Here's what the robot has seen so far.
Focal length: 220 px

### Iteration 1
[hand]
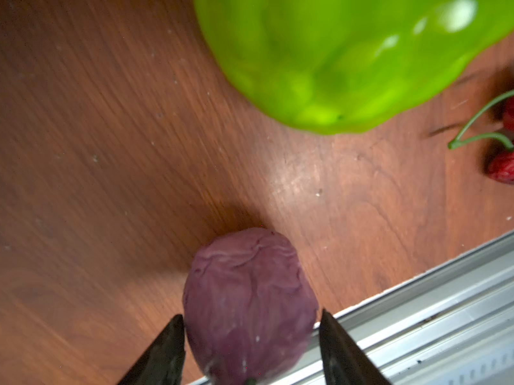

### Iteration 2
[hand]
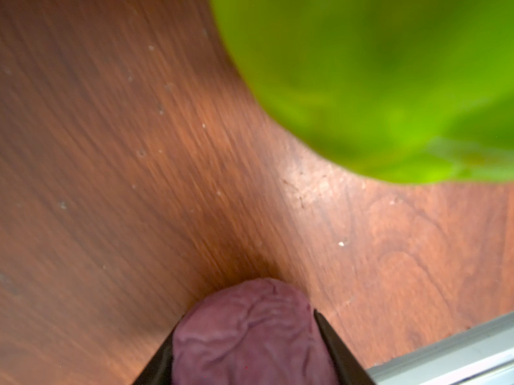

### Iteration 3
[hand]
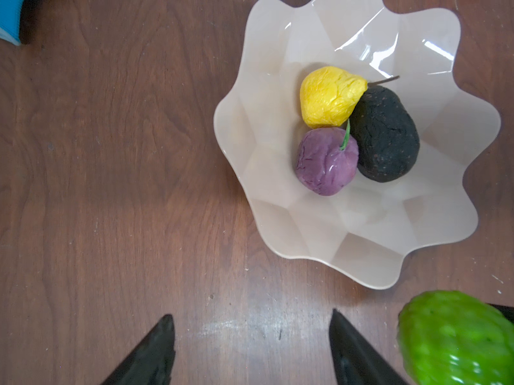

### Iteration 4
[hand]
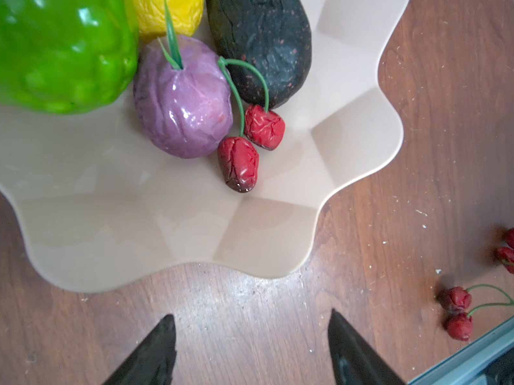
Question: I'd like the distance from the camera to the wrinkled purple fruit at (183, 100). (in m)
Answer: 0.108

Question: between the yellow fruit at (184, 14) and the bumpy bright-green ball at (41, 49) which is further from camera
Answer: yellow fruit

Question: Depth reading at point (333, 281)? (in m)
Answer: 0.204

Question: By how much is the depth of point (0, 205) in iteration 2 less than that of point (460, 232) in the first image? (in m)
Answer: 0.077

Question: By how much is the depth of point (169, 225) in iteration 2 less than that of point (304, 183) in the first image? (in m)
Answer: 0.032

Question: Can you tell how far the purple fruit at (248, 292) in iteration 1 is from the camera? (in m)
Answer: 0.077

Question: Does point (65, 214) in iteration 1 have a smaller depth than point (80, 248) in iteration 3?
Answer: yes

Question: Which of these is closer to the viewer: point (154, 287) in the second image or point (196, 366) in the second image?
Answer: point (196, 366) in the second image

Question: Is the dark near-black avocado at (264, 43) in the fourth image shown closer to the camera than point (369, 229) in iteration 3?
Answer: yes

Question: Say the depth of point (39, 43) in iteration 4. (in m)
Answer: 0.070

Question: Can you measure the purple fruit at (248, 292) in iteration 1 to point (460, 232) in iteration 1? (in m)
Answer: 0.154

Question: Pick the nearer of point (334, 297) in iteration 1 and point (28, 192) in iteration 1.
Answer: point (28, 192) in iteration 1

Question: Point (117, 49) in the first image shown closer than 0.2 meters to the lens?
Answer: yes

